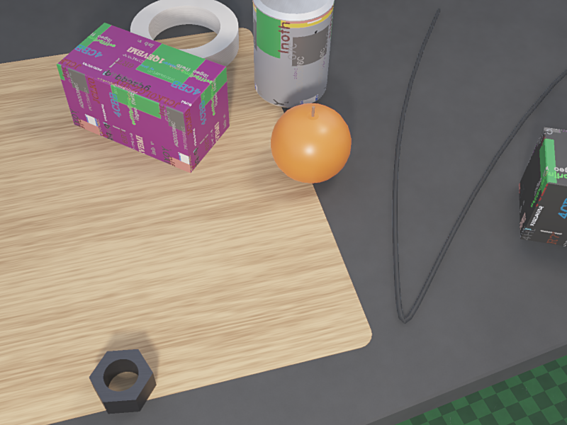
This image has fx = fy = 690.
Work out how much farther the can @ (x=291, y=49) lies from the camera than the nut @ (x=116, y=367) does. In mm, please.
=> 131 mm.
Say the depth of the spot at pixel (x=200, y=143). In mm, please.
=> 620 mm.
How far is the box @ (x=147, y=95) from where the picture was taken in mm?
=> 581 mm.
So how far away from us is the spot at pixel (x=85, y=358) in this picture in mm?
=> 509 mm.
